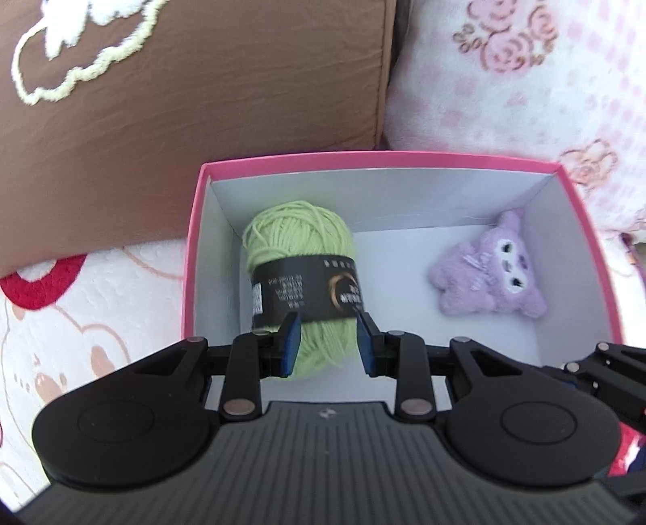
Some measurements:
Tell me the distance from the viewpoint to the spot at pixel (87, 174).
approximately 15.9cm
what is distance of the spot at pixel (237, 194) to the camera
approximately 19.7cm
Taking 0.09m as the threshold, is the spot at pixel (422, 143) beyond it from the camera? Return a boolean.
true
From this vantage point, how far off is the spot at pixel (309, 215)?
approximately 20.0cm
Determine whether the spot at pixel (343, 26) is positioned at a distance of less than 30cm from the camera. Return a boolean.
true
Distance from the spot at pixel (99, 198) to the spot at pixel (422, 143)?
approximately 25.2cm
